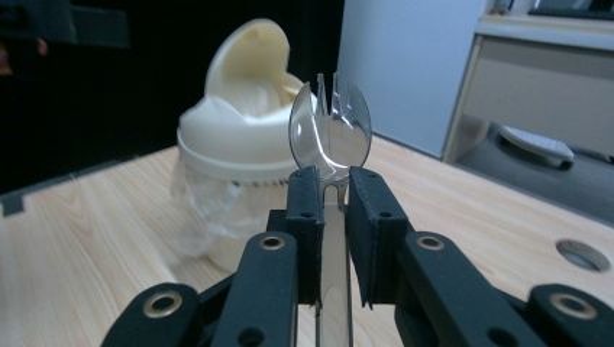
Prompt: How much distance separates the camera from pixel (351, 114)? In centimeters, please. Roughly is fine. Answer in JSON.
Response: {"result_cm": 14}

